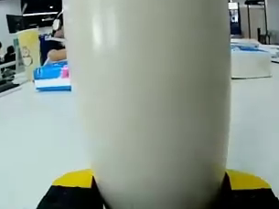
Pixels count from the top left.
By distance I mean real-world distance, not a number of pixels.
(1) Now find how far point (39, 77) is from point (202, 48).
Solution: Roughly 45.6 centimetres.
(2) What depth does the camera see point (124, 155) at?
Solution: Roughly 6.9 centimetres.
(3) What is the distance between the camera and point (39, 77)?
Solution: Roughly 42.4 centimetres.
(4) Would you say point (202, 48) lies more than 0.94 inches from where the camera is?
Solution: Yep.
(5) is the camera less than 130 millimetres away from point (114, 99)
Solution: Yep.
